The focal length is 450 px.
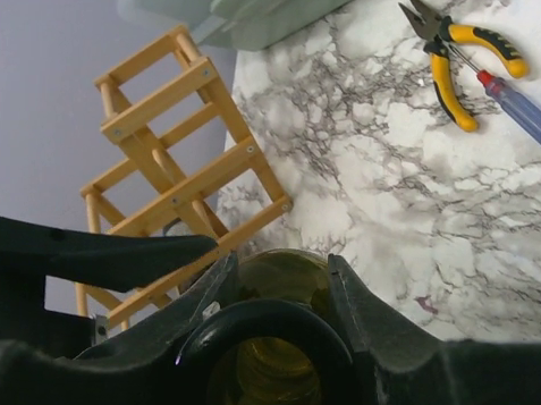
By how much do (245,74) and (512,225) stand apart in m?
0.546

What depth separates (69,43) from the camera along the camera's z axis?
713mm

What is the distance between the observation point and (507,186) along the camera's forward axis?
31.3 centimetres

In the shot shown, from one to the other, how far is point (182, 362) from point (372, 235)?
39.5 cm

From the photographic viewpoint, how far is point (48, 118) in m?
0.722

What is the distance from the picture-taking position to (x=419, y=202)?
391mm

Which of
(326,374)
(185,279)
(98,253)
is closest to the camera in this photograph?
(326,374)

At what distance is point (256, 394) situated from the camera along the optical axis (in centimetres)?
9.1

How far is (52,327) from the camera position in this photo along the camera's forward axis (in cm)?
24.4

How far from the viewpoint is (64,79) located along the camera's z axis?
0.720 m

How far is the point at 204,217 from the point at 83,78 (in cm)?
32.9

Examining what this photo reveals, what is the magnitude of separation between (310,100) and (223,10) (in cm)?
14.8

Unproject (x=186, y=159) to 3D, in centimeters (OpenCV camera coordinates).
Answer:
(-15.1, -7.8, 82.3)

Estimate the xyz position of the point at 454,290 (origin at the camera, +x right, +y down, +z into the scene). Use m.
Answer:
(0.150, 0.072, 0.351)

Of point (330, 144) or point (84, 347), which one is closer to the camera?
point (84, 347)

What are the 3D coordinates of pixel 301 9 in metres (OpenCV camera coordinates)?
(0.036, -0.222, 0.510)

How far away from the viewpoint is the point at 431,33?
0.373 metres

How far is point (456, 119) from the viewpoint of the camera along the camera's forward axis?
33.9cm

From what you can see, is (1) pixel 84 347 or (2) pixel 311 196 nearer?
(1) pixel 84 347

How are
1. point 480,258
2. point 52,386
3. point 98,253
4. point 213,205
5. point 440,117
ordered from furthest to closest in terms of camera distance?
1. point 213,205
2. point 440,117
3. point 480,258
4. point 98,253
5. point 52,386

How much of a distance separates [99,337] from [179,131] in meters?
0.379

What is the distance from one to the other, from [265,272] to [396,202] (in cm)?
30.9

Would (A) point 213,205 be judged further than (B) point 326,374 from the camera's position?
Yes
